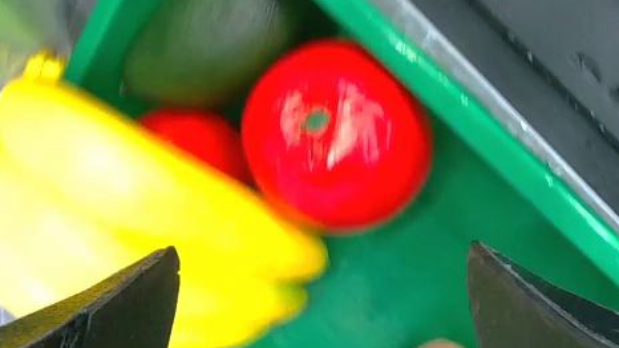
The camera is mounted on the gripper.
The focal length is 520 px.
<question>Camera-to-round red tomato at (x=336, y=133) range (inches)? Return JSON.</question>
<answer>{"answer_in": 7.3}</answer>
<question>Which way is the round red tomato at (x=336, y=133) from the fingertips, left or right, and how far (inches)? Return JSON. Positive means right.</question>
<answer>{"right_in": 0.2}</answer>
